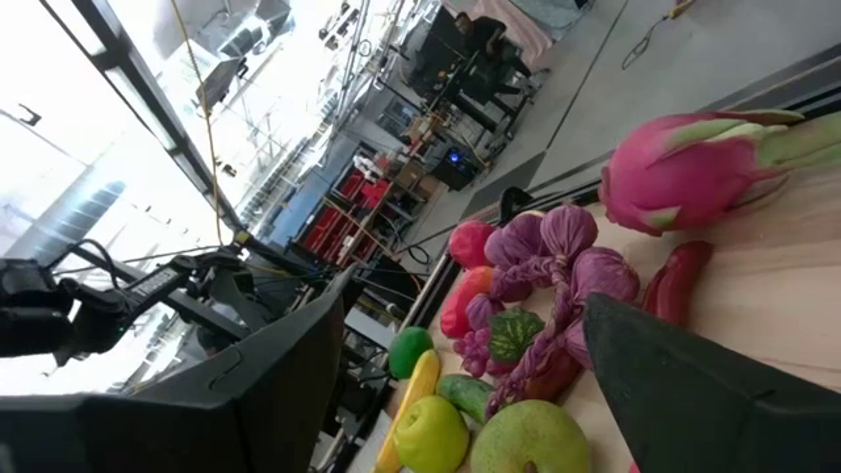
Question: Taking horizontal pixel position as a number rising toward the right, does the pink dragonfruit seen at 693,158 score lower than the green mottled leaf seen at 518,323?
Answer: no

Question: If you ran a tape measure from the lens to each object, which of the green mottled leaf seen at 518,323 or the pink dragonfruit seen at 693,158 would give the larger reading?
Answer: the green mottled leaf

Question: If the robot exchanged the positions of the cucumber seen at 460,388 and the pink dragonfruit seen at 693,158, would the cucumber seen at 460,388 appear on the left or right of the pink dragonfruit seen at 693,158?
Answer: right

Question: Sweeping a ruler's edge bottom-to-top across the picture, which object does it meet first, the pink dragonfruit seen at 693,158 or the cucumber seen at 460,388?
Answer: the cucumber

